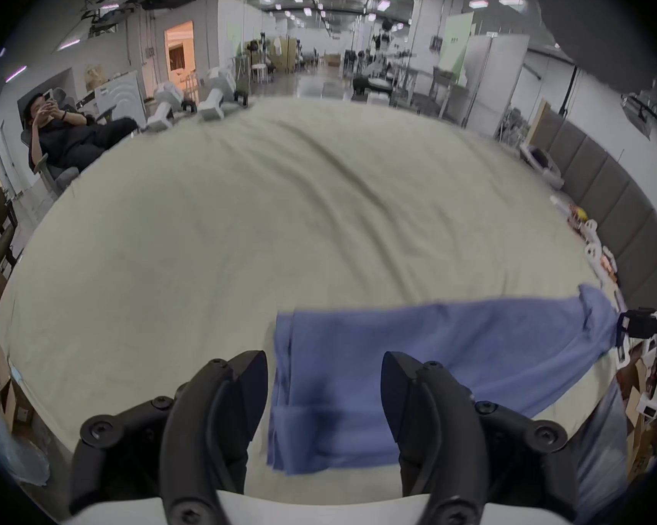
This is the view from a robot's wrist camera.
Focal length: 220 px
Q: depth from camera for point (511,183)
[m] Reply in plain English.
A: About 0.473 metres.
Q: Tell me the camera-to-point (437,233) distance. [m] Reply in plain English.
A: It's roughly 0.280 metres from the lens.
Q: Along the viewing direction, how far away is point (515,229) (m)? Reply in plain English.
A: Roughly 0.327 metres from the viewpoint.
